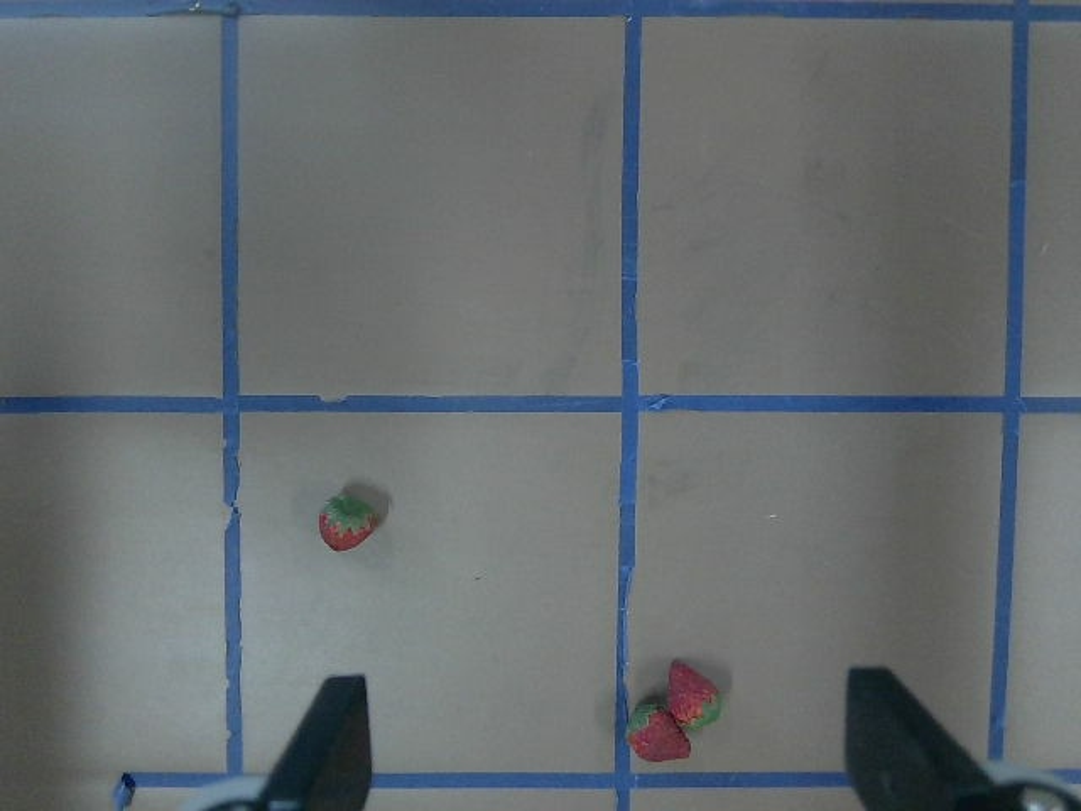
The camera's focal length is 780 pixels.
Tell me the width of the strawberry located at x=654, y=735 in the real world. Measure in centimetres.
about 2.8 cm

